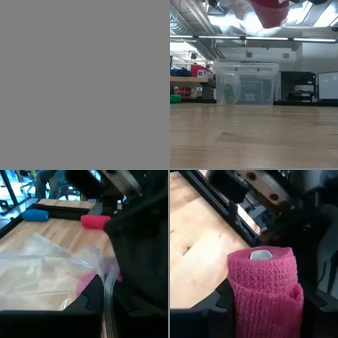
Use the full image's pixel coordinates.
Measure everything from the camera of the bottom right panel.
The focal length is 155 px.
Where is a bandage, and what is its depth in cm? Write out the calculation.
Location: (265, 287)
Opposite edges: (233, 292), (302, 292)
Size in pixels = 302 − 233 = 69 px
Actual size ≈ 3.2 cm
Depth = focal length × actual size ÷ size in pixels = 155 × 3.2 ÷ 69 = 7.2 cm
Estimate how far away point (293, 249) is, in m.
0.112
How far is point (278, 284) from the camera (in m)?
0.070
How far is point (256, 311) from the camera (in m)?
0.069
